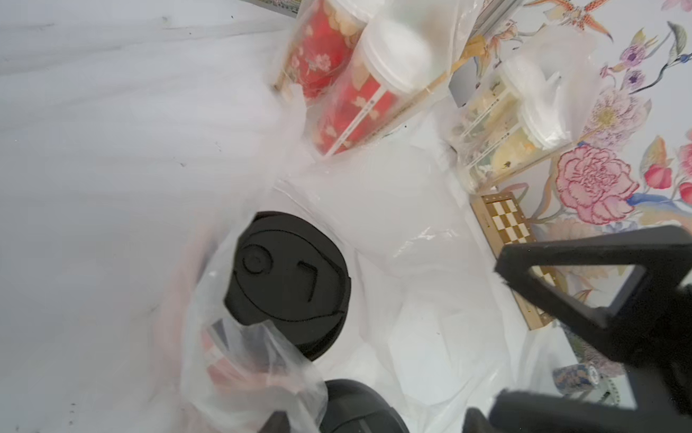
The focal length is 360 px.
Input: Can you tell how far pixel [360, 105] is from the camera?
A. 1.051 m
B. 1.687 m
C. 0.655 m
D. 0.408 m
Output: D. 0.408 m
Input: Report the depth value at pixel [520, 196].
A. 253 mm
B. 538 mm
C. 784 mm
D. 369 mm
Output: C. 784 mm
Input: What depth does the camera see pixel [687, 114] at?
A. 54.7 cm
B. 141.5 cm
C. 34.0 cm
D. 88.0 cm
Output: A. 54.7 cm
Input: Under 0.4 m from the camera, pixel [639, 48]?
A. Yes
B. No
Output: B. No
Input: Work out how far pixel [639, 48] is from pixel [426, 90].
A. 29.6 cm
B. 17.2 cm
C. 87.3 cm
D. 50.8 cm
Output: D. 50.8 cm
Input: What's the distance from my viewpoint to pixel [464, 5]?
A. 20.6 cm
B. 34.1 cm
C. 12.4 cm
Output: B. 34.1 cm
